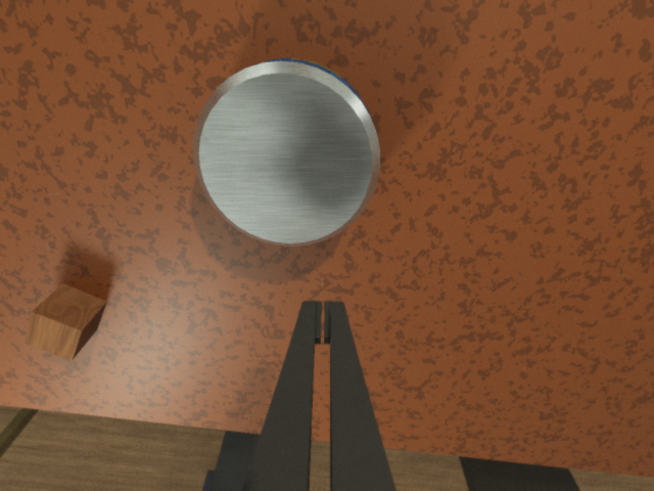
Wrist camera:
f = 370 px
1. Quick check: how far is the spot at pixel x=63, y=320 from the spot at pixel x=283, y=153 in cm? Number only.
17.4
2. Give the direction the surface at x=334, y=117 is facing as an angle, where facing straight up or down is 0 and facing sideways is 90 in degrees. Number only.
0
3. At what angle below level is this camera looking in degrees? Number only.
61
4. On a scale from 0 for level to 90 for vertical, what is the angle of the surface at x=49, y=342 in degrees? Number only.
0
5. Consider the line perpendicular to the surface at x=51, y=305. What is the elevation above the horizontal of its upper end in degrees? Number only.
0
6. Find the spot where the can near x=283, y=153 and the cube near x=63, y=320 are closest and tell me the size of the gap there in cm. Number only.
12.3
